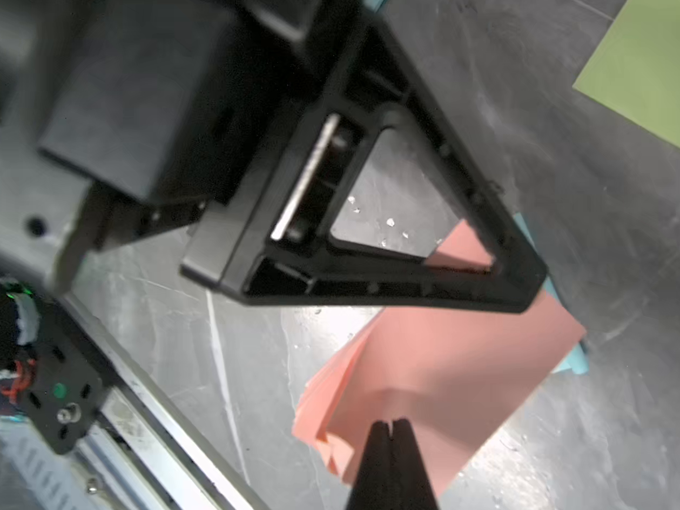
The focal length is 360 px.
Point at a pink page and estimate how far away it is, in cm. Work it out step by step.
Pixel: (449, 369)
Endpoints: (372, 321), (493, 431)
Span in pixels = √((493 − 372)² + (431 − 321)²) = 164 px
Real span ≈ 4.9 cm
Distance = focal length × real span / span in pixels = 360 × 4.9 / 164 = 10.8 cm
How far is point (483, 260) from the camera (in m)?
0.10
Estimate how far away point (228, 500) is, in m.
0.23
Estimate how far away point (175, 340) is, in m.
0.25
